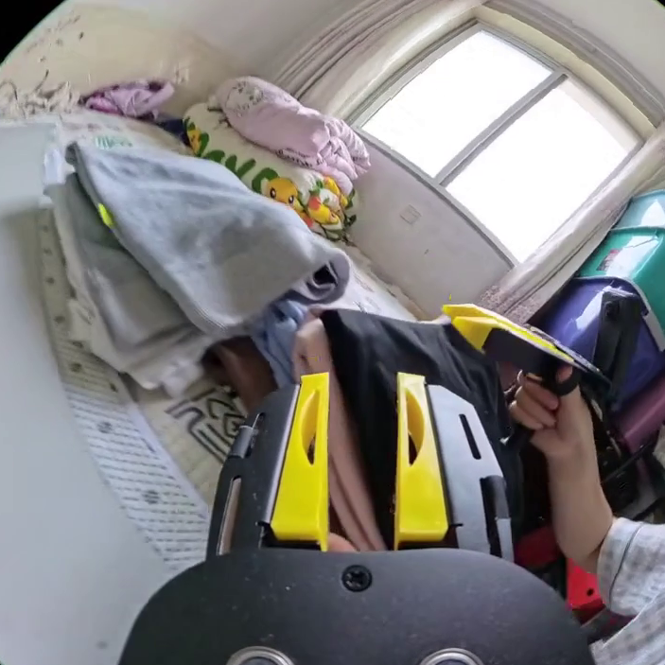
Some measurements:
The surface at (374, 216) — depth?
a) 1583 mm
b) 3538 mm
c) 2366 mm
a
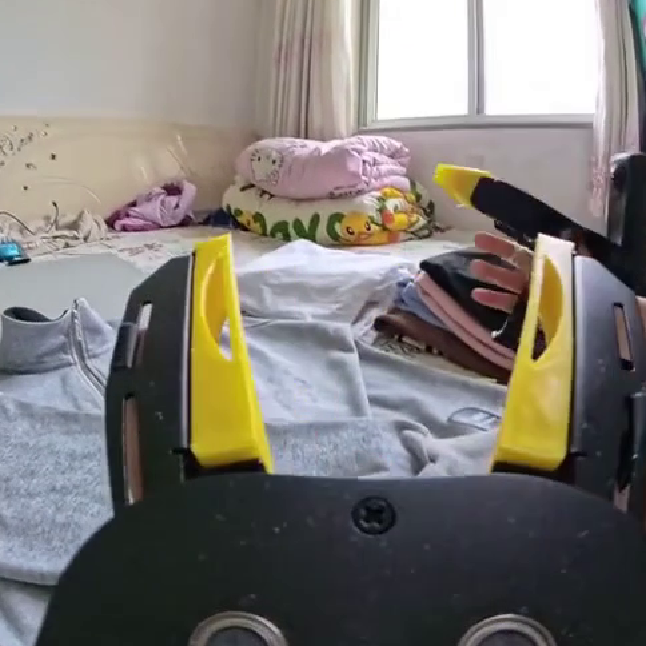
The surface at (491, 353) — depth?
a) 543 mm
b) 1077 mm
a
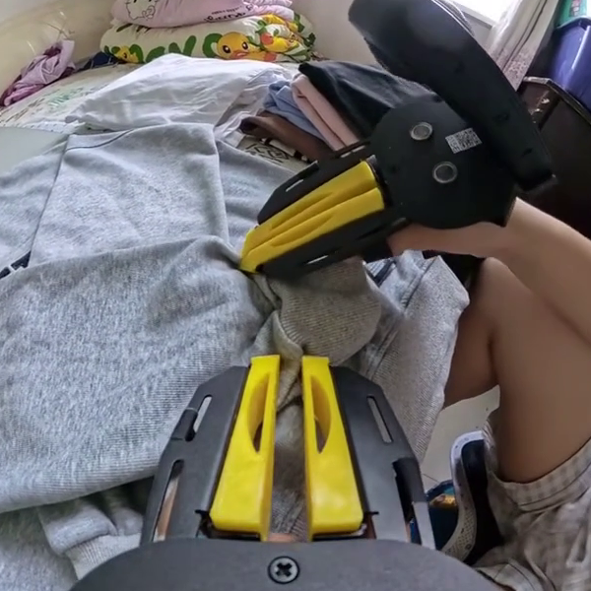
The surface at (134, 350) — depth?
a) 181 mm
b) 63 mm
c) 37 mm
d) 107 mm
a
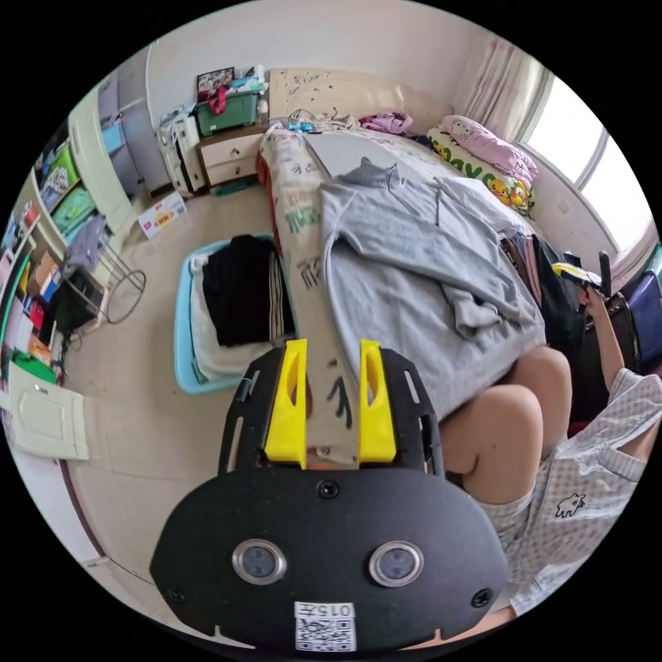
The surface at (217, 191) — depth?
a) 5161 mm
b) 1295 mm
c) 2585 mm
b
